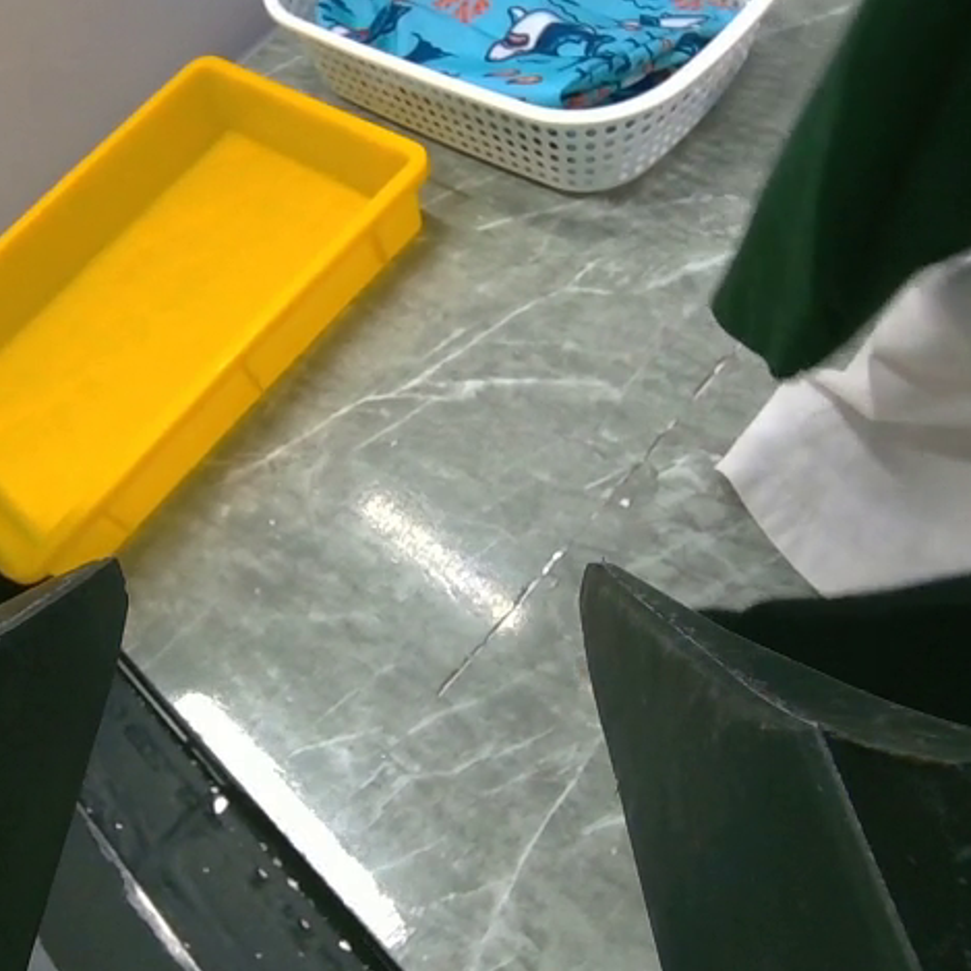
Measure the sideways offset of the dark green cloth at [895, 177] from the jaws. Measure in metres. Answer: 0.161 m to the right to line up with the dark green cloth at [895, 177].
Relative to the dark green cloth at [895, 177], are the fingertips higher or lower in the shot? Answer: The fingertips are lower in the shot.
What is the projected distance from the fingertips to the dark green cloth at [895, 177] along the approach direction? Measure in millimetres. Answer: About 146 mm, forward only.
